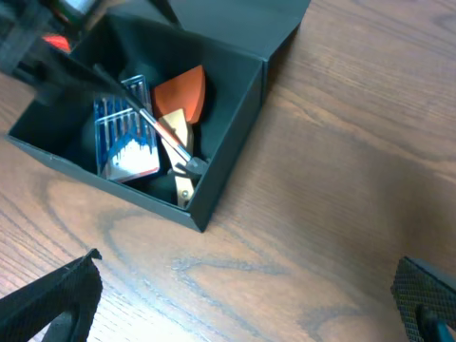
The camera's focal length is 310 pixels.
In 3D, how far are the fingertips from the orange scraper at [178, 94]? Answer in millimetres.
306 millimetres

